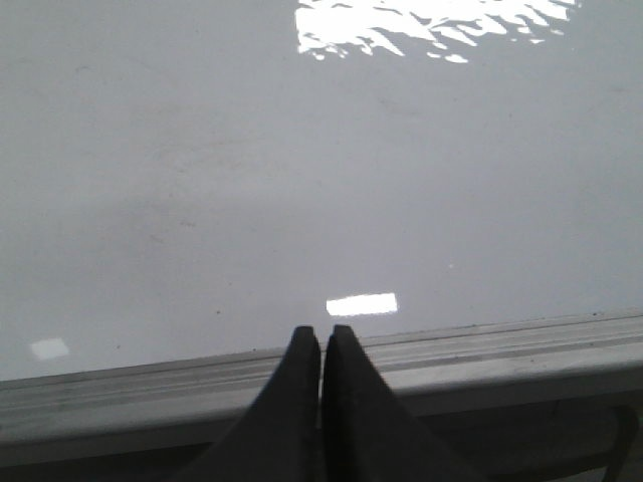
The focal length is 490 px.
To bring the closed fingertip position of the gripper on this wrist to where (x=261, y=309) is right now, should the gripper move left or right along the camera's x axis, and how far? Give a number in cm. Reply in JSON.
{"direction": "left", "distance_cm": 2.2}

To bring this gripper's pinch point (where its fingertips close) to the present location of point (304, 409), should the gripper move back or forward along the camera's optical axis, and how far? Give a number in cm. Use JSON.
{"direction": "back", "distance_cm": 3.8}

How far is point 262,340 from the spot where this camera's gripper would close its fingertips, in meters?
0.066

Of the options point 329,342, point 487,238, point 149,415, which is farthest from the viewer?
point 487,238

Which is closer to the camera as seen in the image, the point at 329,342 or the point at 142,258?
the point at 329,342

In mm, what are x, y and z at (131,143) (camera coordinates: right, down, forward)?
(-71, -29, 185)

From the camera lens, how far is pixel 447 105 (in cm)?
19.0

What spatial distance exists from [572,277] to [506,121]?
63mm

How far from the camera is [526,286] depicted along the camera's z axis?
184mm

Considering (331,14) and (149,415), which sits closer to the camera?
(149,415)

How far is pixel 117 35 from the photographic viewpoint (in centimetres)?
18.8

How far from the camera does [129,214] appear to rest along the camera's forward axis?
0.182 meters

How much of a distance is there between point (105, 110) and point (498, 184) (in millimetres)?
149

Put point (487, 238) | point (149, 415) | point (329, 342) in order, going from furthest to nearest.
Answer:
point (487, 238) > point (149, 415) > point (329, 342)

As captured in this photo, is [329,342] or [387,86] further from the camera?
[387,86]

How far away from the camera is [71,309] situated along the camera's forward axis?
0.178 m

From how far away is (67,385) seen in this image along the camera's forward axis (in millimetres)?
169

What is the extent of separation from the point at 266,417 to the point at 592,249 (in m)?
0.156

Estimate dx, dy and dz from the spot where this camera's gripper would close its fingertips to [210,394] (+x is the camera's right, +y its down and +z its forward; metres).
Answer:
(-0.037, 0.025, 0.051)

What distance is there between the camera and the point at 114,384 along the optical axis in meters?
0.169

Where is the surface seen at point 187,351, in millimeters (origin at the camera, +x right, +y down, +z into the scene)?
(-48, 47, 177)

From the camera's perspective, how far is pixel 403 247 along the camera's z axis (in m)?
0.185

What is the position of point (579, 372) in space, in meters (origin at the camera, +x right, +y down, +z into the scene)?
(0.090, 0.053, 0.174)

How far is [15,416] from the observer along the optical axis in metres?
0.161

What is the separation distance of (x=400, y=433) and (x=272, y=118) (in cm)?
13.8

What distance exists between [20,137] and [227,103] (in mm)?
76

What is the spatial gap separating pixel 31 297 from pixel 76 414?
4.5 cm
